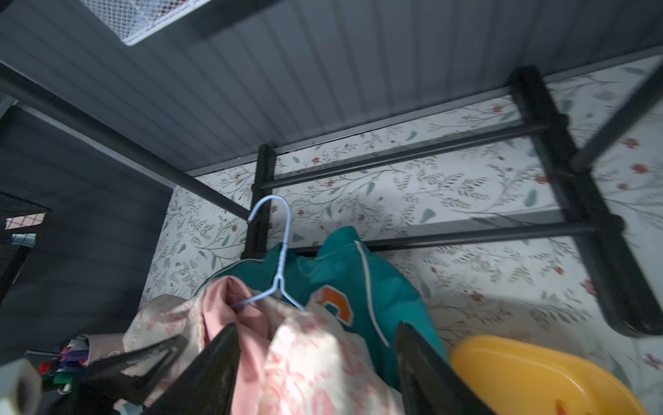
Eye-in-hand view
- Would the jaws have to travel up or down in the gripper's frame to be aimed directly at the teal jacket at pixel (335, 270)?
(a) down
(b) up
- (a)
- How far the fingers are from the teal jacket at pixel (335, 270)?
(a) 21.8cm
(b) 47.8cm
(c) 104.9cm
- (a)
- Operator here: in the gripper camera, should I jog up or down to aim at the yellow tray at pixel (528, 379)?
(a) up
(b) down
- (b)
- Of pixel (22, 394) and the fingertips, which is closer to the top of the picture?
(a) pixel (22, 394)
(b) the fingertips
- (b)
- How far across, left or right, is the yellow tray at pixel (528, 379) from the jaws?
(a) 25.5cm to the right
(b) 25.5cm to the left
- (a)
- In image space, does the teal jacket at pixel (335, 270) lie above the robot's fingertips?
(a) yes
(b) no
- (a)
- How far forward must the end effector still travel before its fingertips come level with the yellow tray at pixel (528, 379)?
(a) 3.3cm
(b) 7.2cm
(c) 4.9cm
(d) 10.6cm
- (d)
